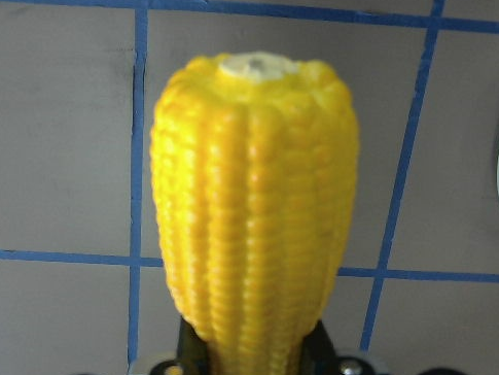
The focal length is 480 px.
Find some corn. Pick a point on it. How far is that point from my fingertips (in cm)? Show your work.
Where the fingertips would meet: pixel (246, 330), depth ≈ 16.0 cm
Corn: pixel (253, 149), depth ≈ 10.6 cm
Ahead = object depth - fingertip depth = 10.6 - 16.0 = -5.4 cm
Right of the fingertips ≈ -0.2 cm
Down from the fingertips ≈ -6.0 cm
Distance = sqrt(ahead^2 + right^2 + down^2) = sqrt((-5.4)^2 + (-0.2)^2 + (-6.0)^2) = 8.1 cm
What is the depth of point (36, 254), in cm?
45.5
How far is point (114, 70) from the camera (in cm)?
40.0
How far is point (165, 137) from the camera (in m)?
0.116
